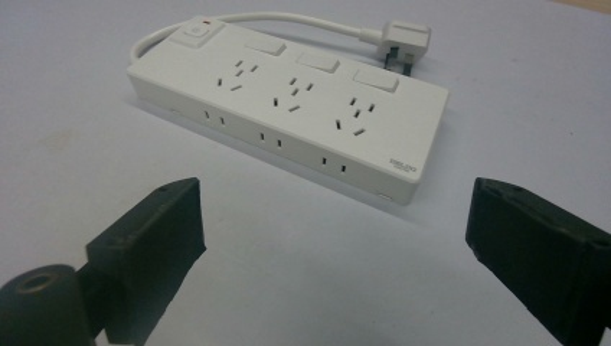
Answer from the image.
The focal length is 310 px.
What's the distance to the strip at (288, 101) from the camera position?
[A] 0.29 m [B] 0.20 m

B

How big is the depth gap between pixel (448, 58) and pixel (87, 215)?
[A] 0.09 m [B] 0.38 m [C] 0.19 m

A

Determine the distance from pixel (68, 196) to the strip at (288, 101).
[A] 0.27 m [B] 0.50 m [C] 0.91 m [D] 0.15 m

D

Pixel (41, 126) and pixel (68, 196): which of them is farther from the lens?
[A] pixel (68, 196) [B] pixel (41, 126)

B

Find the distance between pixel (228, 69) and the camera.
[A] 0.04 m [B] 0.13 m [C] 0.22 m [D] 0.07 m

C

Depth estimate for pixel (577, 131), please.
[A] 0.23 m [B] 0.10 m [C] 0.05 m [D] 0.02 m

A

What's the depth to pixel (492, 49)?
[A] 0.41 m [B] 0.28 m

B

